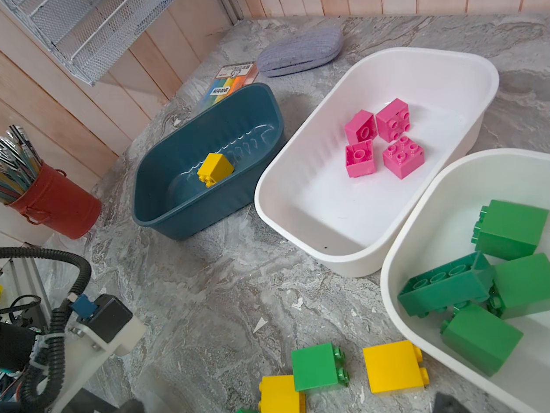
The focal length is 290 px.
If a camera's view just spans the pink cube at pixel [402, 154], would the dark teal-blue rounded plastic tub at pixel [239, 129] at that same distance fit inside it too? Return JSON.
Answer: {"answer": "no"}
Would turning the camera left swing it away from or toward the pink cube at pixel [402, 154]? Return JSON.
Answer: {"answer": "away from"}
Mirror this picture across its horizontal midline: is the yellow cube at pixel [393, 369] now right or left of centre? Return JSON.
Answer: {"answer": "right"}
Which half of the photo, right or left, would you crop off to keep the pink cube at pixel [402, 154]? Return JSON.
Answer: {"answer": "left"}
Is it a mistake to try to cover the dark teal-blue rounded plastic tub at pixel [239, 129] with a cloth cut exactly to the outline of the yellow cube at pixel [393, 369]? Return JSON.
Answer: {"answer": "yes"}
